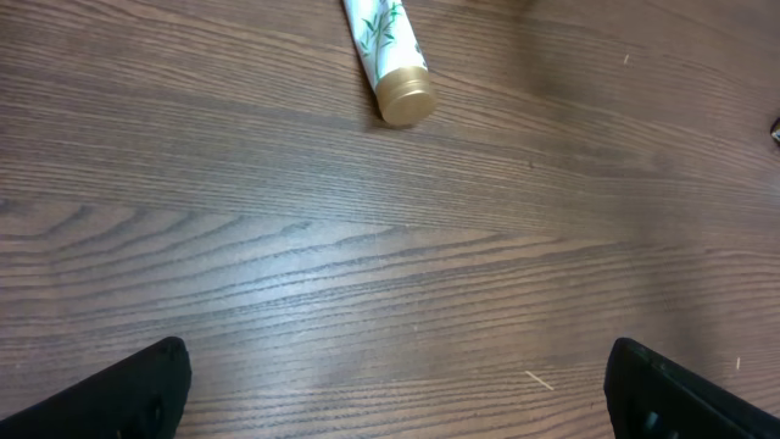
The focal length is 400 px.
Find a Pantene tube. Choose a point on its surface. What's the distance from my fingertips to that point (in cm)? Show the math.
Where the fingertips would meet: pixel (388, 360), depth: about 9.5 cm
Pantene tube: pixel (383, 35), depth: about 33.1 cm
Ahead = object depth - fingertip depth = 33.1 - 9.5 = 23.6 cm
Right of the fingertips: about -0.6 cm
Down from the fingertips: about -18.9 cm
Straight-line distance = sqrt(ahead^2 + right^2 + down^2) = sqrt(23.6^2 + (-0.6)^2 + (-18.9)^2) = 30.2 cm
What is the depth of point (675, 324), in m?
0.427
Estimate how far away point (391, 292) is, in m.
0.313
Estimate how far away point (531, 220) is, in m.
0.386
